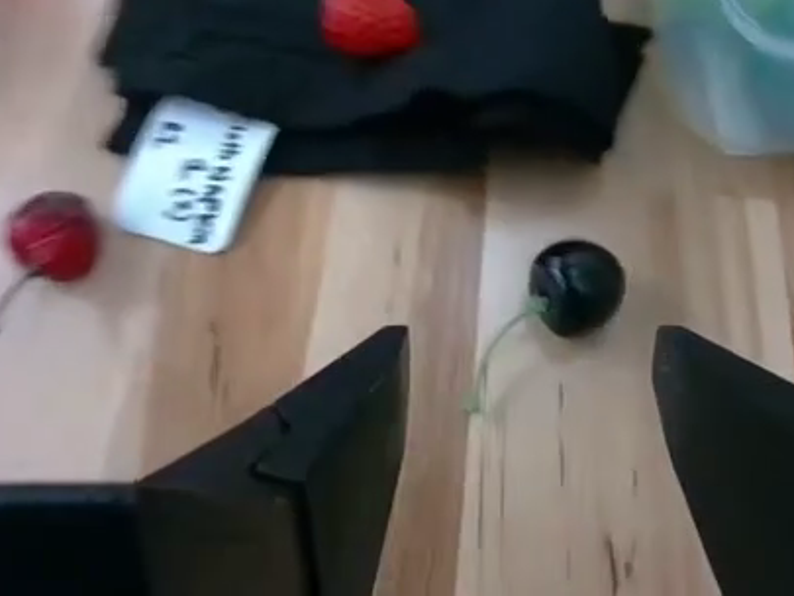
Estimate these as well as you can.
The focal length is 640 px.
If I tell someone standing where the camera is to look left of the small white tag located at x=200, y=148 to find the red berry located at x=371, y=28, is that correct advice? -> no
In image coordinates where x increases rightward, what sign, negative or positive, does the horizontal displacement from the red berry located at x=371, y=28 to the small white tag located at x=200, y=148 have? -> negative
